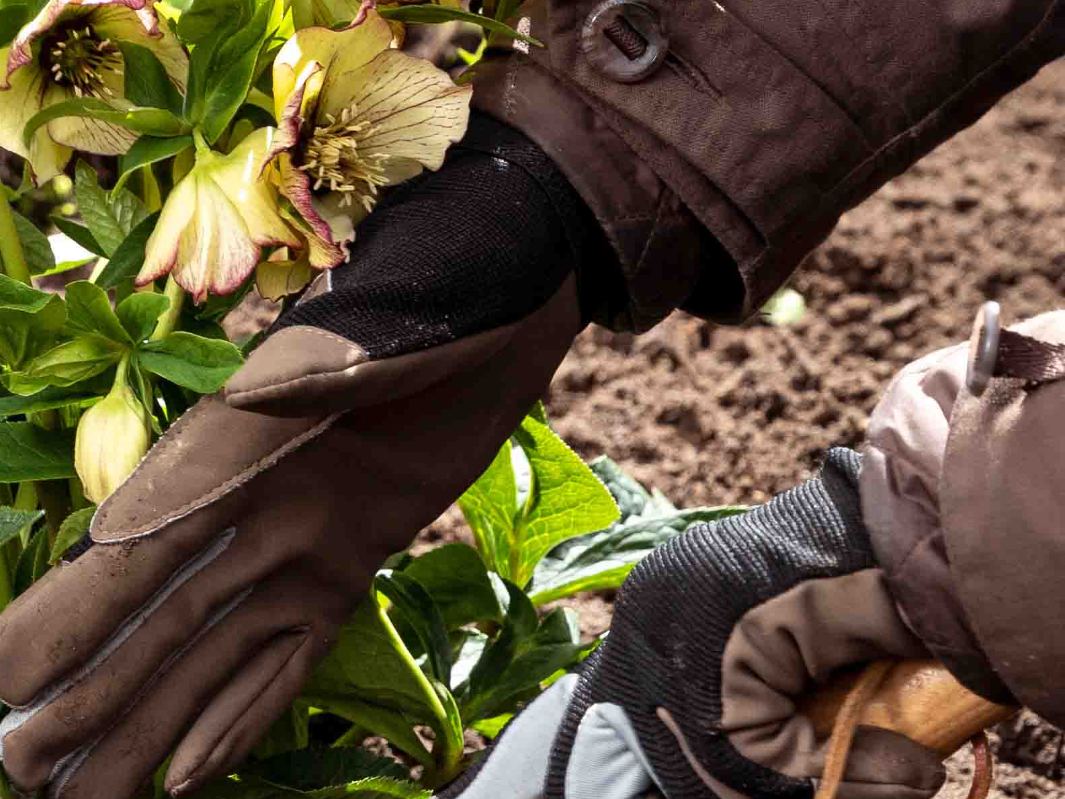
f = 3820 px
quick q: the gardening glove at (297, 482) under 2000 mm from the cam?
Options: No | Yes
Yes
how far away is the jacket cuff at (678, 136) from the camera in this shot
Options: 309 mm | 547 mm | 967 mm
967 mm
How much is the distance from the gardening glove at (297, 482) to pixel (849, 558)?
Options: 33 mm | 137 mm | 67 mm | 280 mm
137 mm
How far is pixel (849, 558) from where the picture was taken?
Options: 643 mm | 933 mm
933 mm
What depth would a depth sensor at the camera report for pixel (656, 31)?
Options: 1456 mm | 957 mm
957 mm
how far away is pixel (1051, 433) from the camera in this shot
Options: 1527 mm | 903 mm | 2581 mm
903 mm
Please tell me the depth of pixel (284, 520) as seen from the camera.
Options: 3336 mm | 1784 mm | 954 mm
954 mm
